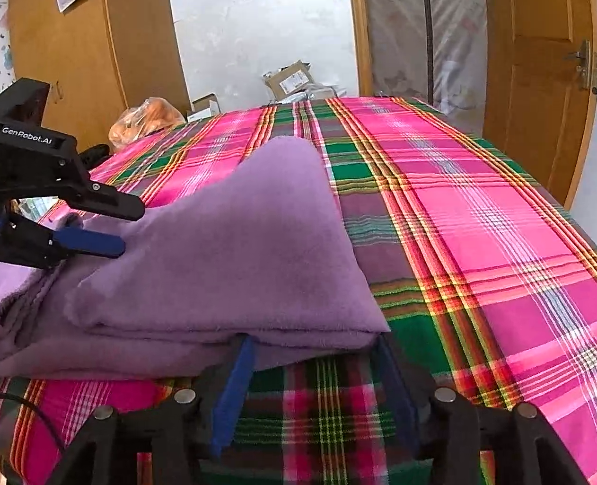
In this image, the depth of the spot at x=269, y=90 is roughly 142.4 centimeters.
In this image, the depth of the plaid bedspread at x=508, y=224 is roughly 18.8 centimeters.
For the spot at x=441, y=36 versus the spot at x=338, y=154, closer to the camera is the spot at x=338, y=154.
